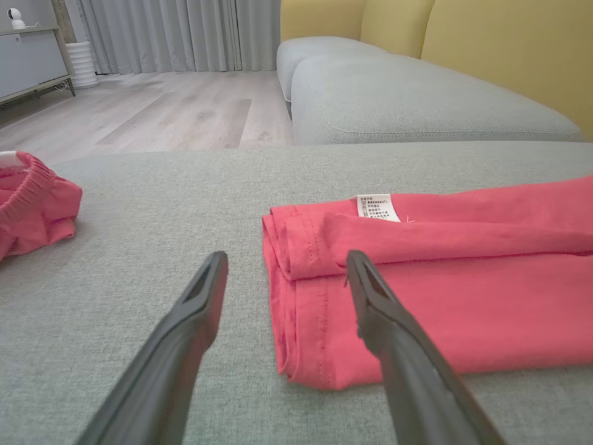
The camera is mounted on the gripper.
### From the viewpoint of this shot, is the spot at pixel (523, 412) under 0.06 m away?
No

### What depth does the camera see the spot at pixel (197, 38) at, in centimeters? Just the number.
314.1

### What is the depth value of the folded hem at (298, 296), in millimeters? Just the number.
166

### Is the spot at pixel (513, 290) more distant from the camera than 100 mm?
Yes

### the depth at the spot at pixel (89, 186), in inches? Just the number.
12.0

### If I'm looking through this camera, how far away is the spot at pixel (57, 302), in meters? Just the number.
0.174

